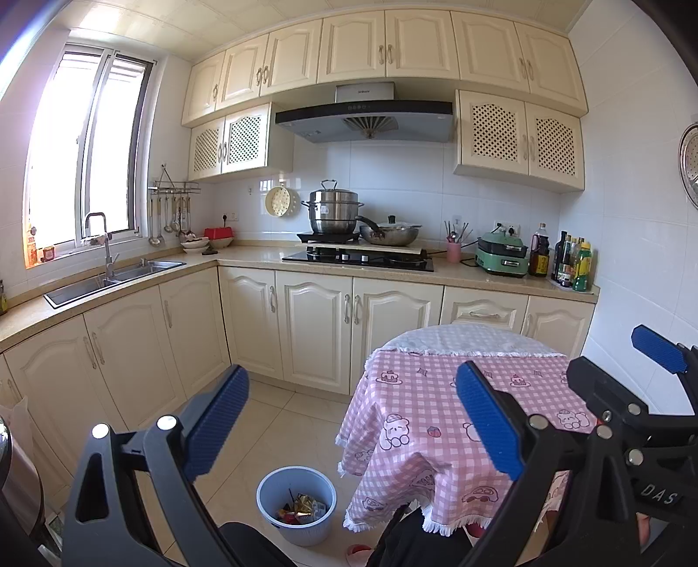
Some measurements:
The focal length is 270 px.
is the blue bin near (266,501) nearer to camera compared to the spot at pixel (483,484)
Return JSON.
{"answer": false}
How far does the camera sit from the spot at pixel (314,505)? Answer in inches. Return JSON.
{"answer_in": 27.7}
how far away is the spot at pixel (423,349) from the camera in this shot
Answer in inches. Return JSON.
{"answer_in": 26.4}
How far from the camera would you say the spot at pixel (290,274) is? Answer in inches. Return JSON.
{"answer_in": 51.4}
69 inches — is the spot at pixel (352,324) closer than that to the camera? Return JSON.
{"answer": true}
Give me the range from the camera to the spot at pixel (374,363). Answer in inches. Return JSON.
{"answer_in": 23.9}
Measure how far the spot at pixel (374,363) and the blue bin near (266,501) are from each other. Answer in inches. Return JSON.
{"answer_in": 24.3}
